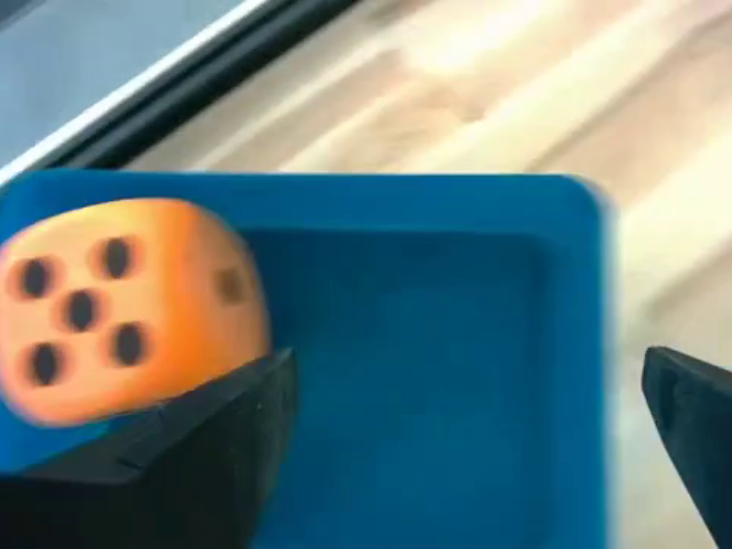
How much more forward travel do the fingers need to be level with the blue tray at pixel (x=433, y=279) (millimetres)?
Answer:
149 mm from the fingertips.
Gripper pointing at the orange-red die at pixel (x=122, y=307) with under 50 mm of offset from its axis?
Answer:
No.
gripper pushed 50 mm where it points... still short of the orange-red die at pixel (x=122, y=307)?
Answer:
Yes.
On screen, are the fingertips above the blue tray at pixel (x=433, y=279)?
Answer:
No.
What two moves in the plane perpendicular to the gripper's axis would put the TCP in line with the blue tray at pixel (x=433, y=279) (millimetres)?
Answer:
You'd move 9 mm to the left and 34 mm down.
